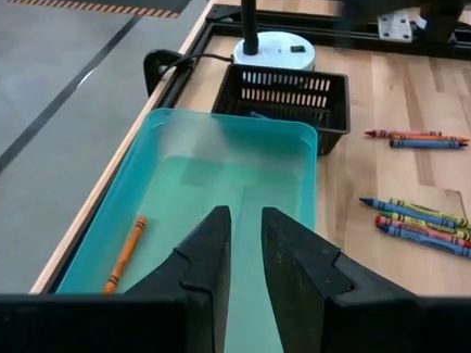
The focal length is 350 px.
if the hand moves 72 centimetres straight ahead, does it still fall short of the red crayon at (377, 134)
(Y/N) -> N
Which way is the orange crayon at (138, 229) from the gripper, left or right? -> With the gripper as reference, the orange crayon at (138, 229) sits to the left.
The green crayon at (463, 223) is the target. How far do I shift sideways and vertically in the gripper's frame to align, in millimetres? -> To center the green crayon at (463, 223) on the tool axis, the gripper moves 239 millimetres right and 123 millimetres down.
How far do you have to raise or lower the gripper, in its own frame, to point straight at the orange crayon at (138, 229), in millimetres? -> For the arm to point straight at the orange crayon at (138, 229), its up/down shift in gripper coordinates is 132 millimetres down.
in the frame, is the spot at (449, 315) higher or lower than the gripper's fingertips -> The spot at (449, 315) is lower in the frame.
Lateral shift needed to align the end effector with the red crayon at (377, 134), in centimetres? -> Lining my fingers up with the red crayon at (377, 134) takes a sideways move of 19.3 centimetres right.
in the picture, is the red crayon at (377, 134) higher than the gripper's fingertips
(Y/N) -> Y.
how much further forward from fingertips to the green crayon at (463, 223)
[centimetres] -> In the gripper's forward direction, the gap from the tips to the green crayon at (463, 223) measures 21.2 centimetres.
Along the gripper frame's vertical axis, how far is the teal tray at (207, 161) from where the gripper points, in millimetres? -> The TCP, moving up or down in the gripper's own frame to center on the teal tray at (207, 161), needs to go 91 millimetres down.
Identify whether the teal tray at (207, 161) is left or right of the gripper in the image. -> From the hand's current position, the teal tray at (207, 161) is to the left.
